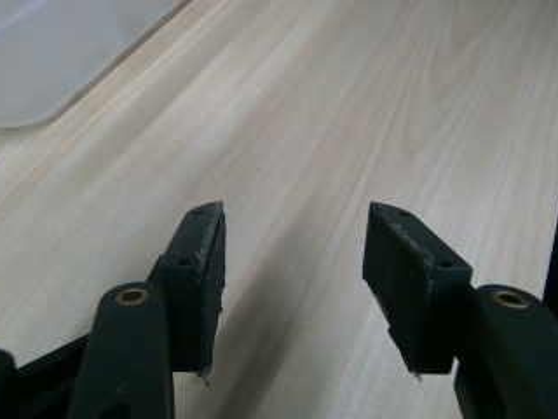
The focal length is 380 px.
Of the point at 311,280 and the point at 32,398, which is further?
the point at 311,280

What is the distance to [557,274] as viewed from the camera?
225 mm

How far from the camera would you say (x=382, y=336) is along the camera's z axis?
0.14 m

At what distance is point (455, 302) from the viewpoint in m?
0.07

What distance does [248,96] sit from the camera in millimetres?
168

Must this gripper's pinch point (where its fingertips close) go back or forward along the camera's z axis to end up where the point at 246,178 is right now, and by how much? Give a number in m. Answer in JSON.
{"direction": "forward", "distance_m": 0.038}

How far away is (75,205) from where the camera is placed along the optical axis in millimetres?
136

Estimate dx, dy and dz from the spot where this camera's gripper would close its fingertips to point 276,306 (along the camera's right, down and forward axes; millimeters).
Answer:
(-6, 27, 20)

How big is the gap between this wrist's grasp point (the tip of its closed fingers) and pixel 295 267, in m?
0.03

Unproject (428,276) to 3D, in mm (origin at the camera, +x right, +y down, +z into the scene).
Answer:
(28, 13, 72)

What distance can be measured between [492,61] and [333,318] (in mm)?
164

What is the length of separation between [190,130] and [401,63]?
0.366ft

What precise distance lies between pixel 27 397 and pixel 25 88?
0.342 feet

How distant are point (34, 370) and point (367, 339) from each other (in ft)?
0.34

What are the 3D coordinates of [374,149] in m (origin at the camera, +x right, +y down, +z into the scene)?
(0.041, -0.026, 0.168)

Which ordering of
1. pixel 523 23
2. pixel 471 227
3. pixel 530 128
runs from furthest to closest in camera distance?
pixel 523 23 > pixel 530 128 > pixel 471 227

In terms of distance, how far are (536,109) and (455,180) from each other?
0.07 metres

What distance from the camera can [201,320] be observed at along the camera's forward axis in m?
0.07

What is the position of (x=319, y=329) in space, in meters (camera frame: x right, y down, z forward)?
(0.014, 0.042, 0.133)

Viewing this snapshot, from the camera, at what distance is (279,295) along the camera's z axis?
0.14m

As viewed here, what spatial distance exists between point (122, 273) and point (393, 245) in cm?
9.2

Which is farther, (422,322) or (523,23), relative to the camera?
(523,23)

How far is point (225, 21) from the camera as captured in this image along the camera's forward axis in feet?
0.60

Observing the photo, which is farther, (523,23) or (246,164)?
(523,23)

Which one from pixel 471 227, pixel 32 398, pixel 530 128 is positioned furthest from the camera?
pixel 530 128

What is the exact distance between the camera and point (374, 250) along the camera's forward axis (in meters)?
0.10

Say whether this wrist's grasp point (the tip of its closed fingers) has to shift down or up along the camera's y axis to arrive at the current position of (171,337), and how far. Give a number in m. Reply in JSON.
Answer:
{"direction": "down", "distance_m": 0.018}
